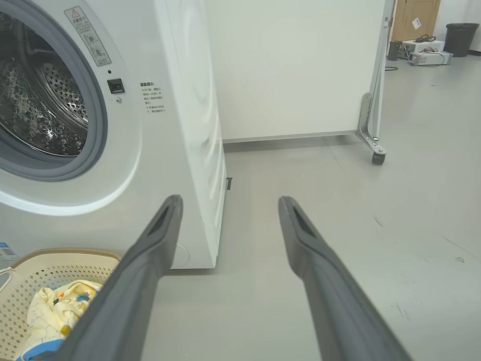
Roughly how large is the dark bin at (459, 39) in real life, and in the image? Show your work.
True span ≈ 24.4 cm
Edges: (445, 37), (471, 41)
Span in pixels = √((471 − 445)² + (41 − 37)²) = 26 px
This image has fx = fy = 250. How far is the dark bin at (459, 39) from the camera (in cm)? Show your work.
Depth = focal length × true span / span in pixels = 250 × 24.4 / 26 = 234.6 cm
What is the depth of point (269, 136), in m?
1.081
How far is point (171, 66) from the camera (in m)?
0.353
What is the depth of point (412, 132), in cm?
115.2
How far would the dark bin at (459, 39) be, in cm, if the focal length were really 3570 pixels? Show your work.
Depth = focal length × true span / span in pixels = 3570 × 24.4 / 26 = 3350.3 cm
